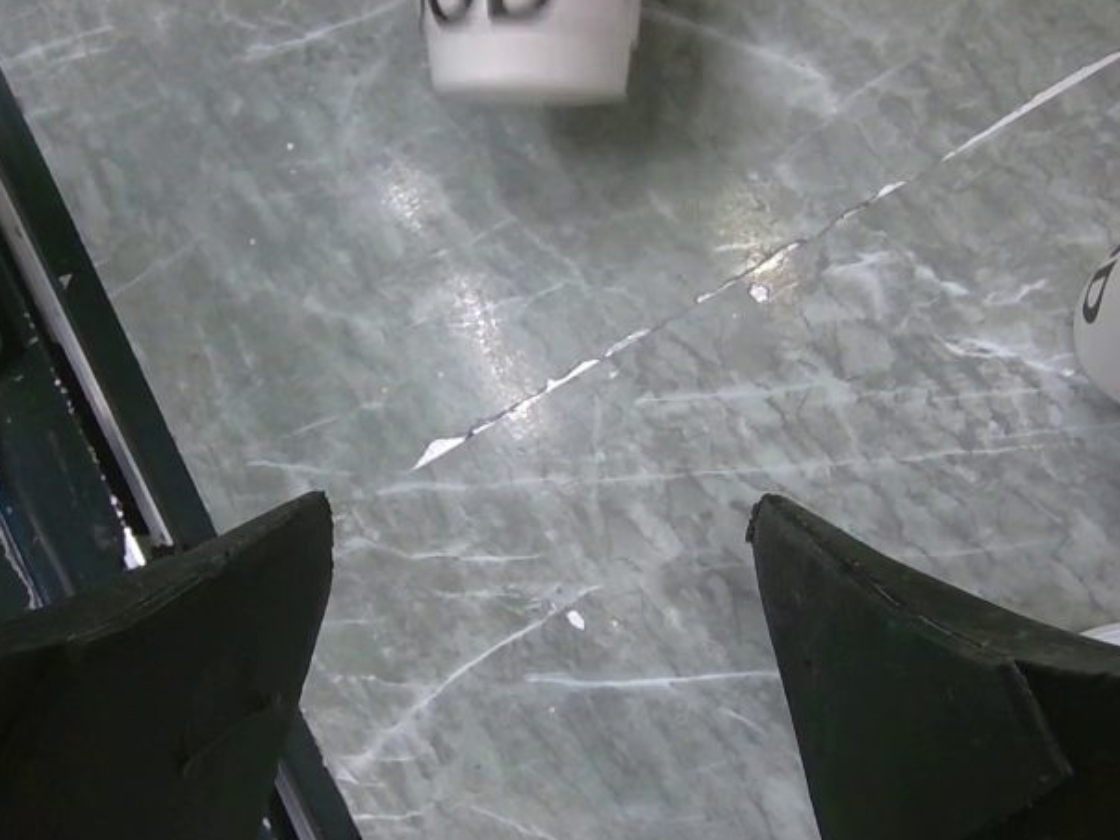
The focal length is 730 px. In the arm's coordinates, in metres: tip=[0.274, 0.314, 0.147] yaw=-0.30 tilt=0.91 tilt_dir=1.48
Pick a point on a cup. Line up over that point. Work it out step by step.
Cup: at (531, 41)
Where the gripper would land: (649, 469)
Error right in the image ≈ -0.018 m
Error up in the image ≈ 0.121 m
Image right, in the arm's axes = (cos(yaw), sin(yaw)) = (cos(-0.30), sin(-0.30)) = (0.955, -0.296)
Image up, in the arm's axes = (-sin(yaw), cos(yaw)) = (0.296, 0.955)
Move = error right × image right + error up × image up = -0.018 × (0.955, -0.296) + 0.121 × (0.296, 0.955) = (0.019, 0.121) m
Target = tip + move = (0.274, 0.314) + (0.019, 0.121) = (0.293, 0.435) m
Distance to move = √(0.019² + 0.121²) = 0.122 m
Already lined up (within 0.02 m)? 0.122 ≥ 0.02, so no
